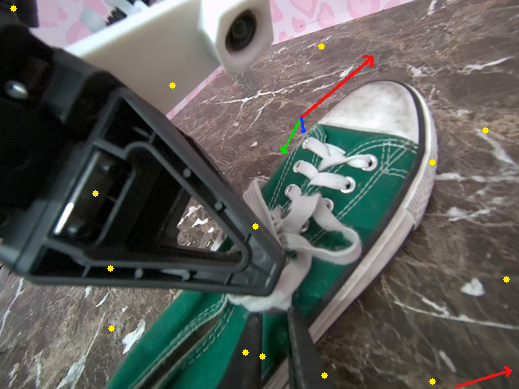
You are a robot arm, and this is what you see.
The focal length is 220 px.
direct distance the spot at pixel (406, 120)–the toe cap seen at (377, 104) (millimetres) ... 21
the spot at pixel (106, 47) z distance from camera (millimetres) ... 89
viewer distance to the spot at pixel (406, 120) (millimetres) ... 125
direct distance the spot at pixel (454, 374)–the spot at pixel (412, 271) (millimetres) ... 41
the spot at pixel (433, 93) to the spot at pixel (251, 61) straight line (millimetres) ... 159
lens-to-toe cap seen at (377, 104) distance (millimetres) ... 138
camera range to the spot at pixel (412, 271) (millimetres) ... 110
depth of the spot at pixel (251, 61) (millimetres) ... 125
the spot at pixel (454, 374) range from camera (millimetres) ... 82
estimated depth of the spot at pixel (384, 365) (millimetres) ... 95
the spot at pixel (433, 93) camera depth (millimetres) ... 175
